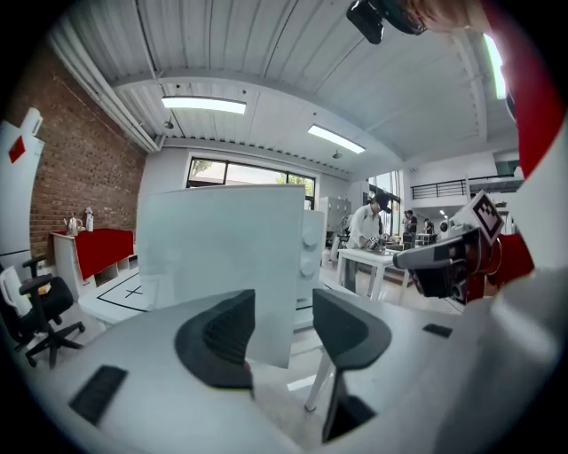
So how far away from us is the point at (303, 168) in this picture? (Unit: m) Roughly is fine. 3.6 m
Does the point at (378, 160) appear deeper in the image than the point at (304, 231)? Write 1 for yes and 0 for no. 1
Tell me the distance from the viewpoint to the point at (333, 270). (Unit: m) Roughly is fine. 2.9 m
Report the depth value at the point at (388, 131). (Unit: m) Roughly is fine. 1.8 m
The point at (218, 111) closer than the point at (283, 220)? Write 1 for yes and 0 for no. 0
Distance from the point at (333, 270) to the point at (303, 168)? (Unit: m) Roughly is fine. 2.8 m
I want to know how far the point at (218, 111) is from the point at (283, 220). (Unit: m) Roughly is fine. 2.8 m
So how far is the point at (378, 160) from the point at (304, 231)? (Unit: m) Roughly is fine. 4.0 m
